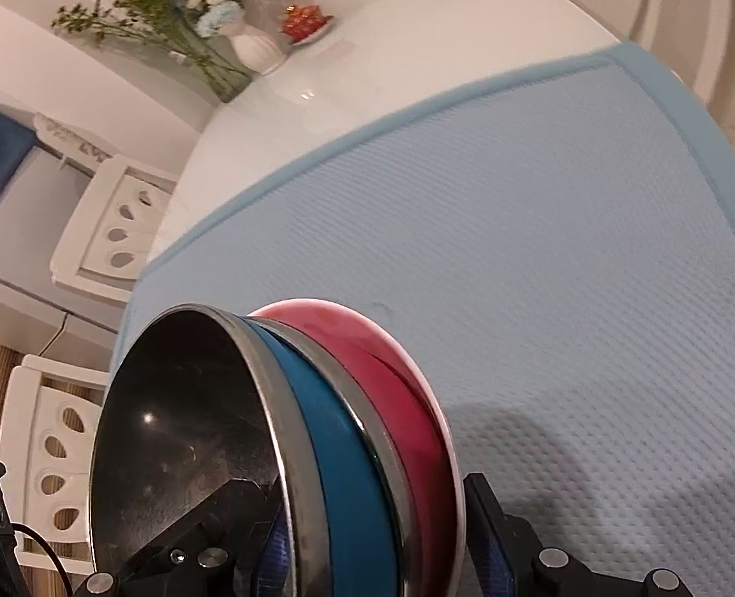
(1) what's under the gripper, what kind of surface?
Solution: a white table with a light blue mat
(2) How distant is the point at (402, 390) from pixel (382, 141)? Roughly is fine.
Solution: 31 cm
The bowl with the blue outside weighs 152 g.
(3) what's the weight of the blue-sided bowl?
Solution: It weighs 152 g.
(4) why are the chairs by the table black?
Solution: They're not black, the chairs are white.
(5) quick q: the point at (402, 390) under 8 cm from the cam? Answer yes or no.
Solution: no
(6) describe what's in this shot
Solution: A gripper holds a stack of nested bowls over a table covered with a textured mat, with white chairs and a vase of flowers in the background.
